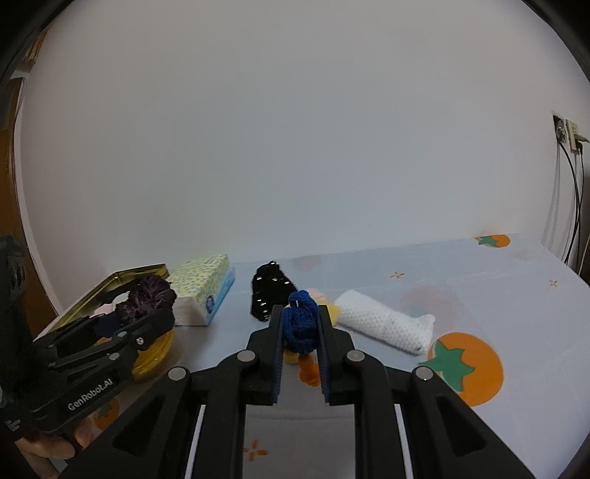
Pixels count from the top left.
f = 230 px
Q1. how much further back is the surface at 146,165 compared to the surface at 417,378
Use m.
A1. About 0.326 meters further away.

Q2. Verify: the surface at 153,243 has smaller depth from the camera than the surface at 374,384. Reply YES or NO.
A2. NO.

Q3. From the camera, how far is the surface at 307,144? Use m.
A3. Looks like 0.340 meters.

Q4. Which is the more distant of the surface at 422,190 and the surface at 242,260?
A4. The surface at 242,260 is farther.

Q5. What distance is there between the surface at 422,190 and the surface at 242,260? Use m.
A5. About 0.368 meters, straight-line.

